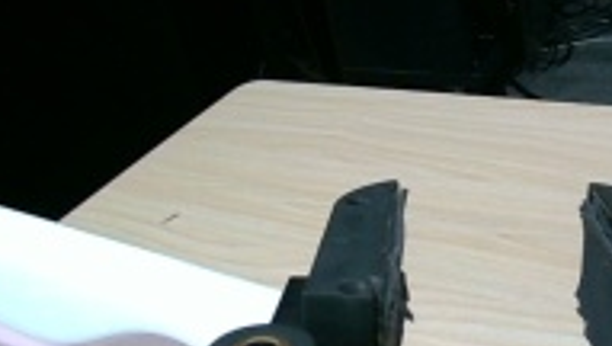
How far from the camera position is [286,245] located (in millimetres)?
505

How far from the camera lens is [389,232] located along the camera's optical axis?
89 mm

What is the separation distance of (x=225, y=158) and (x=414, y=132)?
6.76 inches

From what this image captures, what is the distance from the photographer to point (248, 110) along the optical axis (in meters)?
0.712

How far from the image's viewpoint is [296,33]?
1.743 metres

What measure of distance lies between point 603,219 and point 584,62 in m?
1.909

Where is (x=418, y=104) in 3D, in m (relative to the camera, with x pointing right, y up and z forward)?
(0.102, 0.062, 0.618)

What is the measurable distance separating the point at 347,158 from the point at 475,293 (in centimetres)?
20.4

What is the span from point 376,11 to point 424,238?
1.410 metres

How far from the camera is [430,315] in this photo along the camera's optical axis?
0.401 m

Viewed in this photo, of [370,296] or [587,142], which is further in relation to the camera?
[587,142]

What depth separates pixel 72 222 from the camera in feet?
2.053

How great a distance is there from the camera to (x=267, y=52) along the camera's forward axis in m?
1.699

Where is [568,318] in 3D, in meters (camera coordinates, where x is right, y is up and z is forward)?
(0.144, -0.080, 0.363)

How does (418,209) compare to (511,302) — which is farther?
(418,209)

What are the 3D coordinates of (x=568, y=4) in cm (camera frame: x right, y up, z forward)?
(83.1, 53.6, 211.3)

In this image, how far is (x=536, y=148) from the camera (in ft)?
1.661

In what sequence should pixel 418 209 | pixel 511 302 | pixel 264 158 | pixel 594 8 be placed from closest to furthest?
1. pixel 511 302
2. pixel 418 209
3. pixel 264 158
4. pixel 594 8

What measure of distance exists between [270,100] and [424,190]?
0.836 feet

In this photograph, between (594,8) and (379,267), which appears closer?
(379,267)

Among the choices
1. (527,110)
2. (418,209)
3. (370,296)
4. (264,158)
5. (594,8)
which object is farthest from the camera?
(594,8)

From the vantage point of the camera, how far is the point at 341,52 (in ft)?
6.158

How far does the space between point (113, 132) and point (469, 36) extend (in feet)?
2.978
